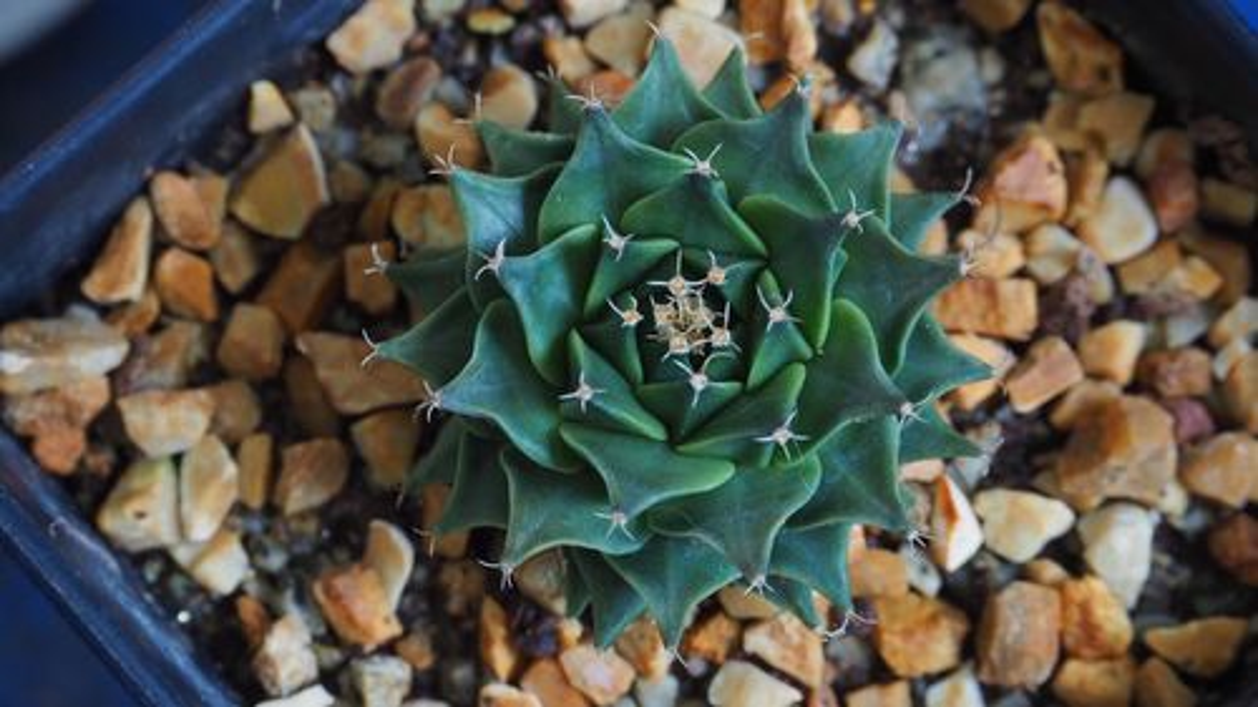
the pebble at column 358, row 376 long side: 14 millimetres
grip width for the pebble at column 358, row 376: 8 millimetres
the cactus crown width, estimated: 56 millimetres
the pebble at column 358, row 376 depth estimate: 293 millimetres
